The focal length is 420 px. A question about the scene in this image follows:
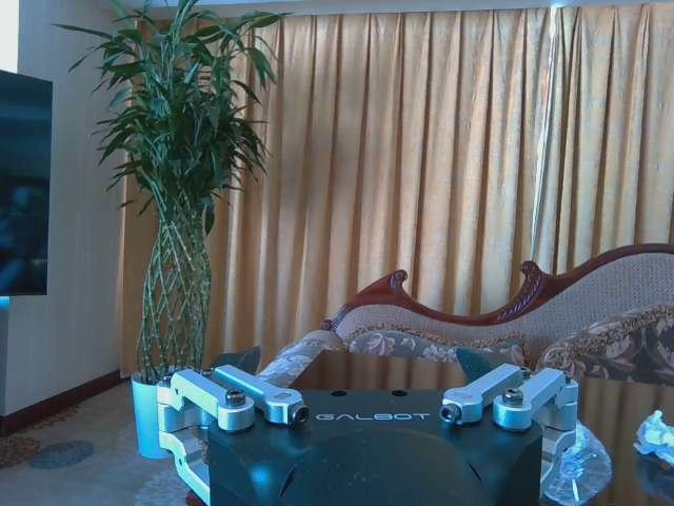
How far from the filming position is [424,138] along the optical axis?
234.7 centimetres

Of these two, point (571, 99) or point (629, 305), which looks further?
point (571, 99)

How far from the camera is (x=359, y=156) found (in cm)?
241.6

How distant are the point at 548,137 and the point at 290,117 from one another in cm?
145.3

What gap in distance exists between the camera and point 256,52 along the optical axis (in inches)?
77.94

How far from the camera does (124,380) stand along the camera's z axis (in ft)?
8.526

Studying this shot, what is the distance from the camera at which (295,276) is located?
250.8 cm

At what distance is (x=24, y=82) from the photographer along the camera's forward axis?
1.720 metres

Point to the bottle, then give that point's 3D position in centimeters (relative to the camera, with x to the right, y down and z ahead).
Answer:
[580, 471], at (18.3, 16.2, 31.1)

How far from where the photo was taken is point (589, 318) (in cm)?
165.0

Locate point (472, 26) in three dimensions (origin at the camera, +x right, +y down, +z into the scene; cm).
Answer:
(74.1, -128.9, 229.1)

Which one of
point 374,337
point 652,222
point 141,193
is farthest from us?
point 141,193

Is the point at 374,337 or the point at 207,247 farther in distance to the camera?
the point at 207,247

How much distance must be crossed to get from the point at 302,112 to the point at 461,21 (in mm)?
1020

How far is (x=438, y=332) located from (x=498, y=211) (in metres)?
0.917

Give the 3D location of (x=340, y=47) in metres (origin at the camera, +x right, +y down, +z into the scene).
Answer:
(0.009, -1.229, 2.410)

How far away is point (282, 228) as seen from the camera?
249.7 centimetres

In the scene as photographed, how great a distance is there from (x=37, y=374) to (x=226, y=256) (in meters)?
1.133
